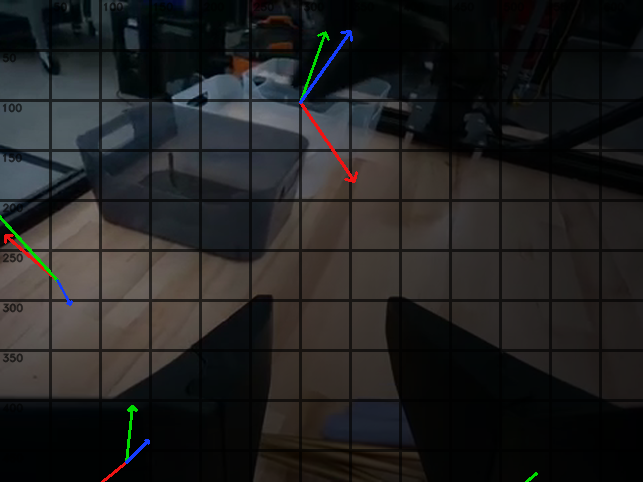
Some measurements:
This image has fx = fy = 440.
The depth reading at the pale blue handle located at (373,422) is 29 cm.
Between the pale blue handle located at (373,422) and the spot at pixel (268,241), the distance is 19 cm.
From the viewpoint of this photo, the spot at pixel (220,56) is 284 cm away.
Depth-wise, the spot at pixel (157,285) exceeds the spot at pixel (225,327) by 28 cm.
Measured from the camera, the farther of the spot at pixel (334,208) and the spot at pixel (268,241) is the spot at pixel (334,208).
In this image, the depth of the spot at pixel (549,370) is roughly 36 cm.
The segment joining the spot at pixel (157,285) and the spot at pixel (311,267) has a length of 14 cm.
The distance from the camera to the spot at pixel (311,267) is 41 cm.
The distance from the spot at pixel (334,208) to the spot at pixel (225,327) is 43 cm.
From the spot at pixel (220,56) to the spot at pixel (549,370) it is 295 cm.
